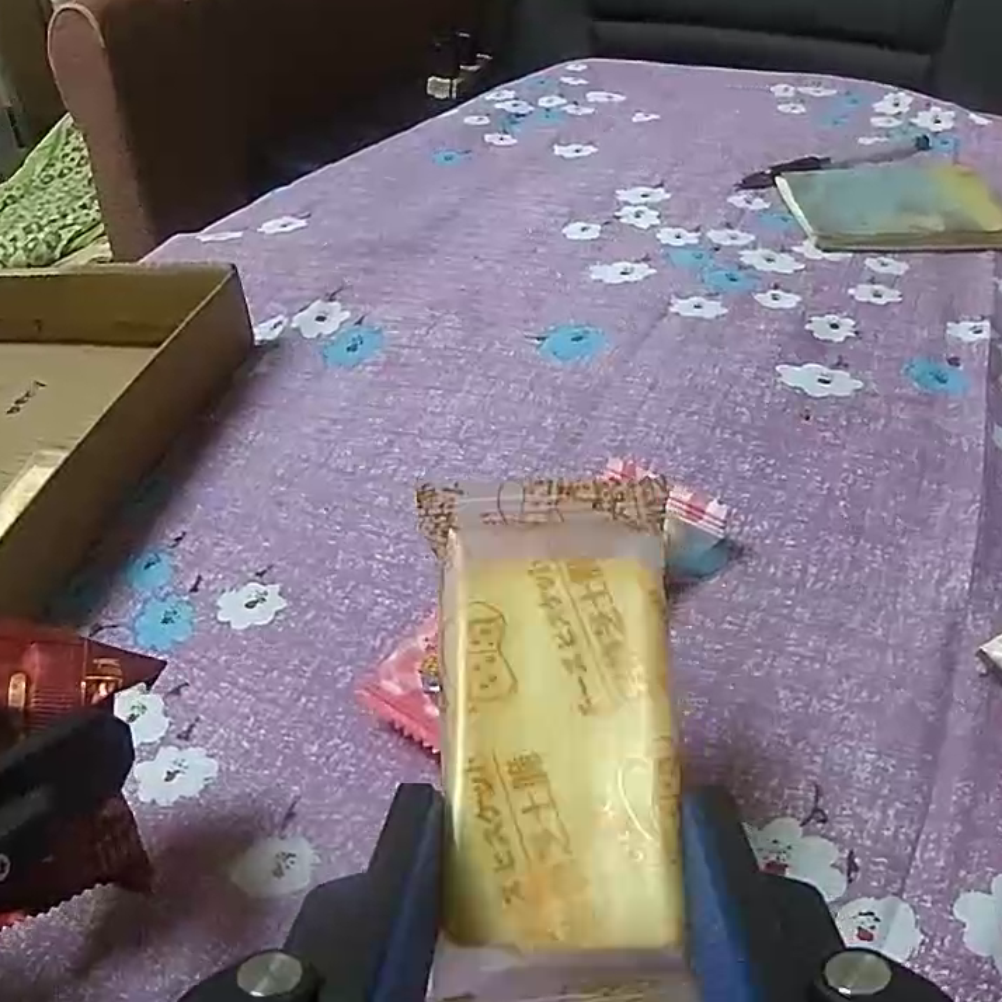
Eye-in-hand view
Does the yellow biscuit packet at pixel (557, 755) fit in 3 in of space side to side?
Yes.
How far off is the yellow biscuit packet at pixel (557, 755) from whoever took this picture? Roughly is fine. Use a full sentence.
The range from the camera to the yellow biscuit packet at pixel (557, 755) is 5 in.
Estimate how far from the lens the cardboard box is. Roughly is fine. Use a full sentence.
The distance between the lens and the cardboard box is 13 in.
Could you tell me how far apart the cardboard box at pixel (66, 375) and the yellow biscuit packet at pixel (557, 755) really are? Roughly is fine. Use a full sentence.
Measured in 3D, the distance from the cardboard box at pixel (66, 375) to the yellow biscuit packet at pixel (557, 755) is 12 in.
